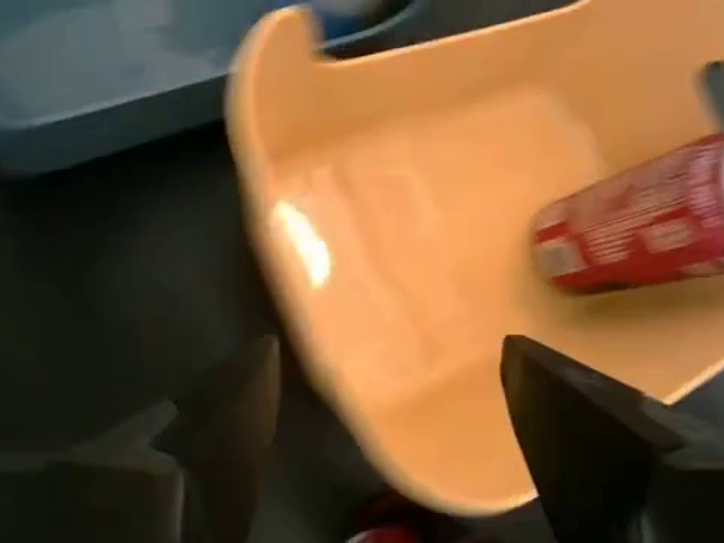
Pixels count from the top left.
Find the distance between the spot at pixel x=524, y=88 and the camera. Depth: 33.7 centimeters.
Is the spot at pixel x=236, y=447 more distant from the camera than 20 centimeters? nope
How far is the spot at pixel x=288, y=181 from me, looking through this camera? That's 27.4 centimeters.
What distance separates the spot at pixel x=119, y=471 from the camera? It's roughly 4.7 centimeters from the lens.
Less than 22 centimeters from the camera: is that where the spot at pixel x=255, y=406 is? yep
